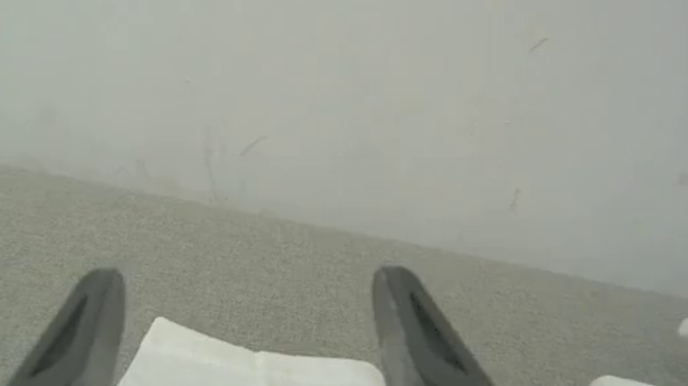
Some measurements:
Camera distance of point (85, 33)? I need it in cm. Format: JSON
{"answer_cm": 50.4}
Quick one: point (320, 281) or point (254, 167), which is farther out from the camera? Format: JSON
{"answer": "point (254, 167)"}
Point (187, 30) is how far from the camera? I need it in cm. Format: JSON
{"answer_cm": 50.2}
